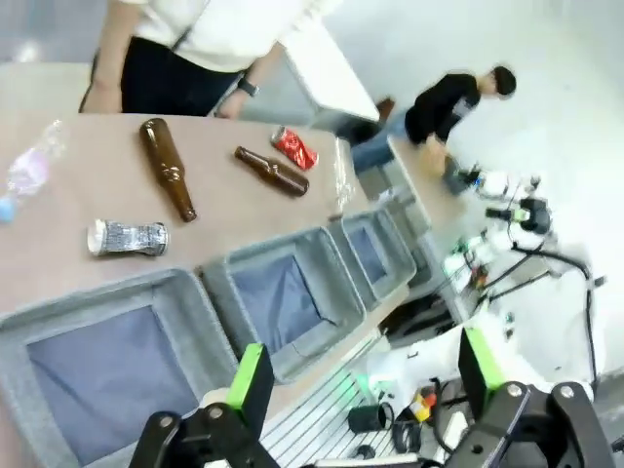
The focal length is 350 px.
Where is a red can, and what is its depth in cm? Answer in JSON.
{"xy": [285, 138], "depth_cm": 83.3}
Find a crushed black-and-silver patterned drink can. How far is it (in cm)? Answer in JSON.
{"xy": [107, 236], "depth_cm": 40.8}
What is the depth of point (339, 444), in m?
0.831
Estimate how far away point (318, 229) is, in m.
0.704
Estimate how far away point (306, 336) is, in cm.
68.1
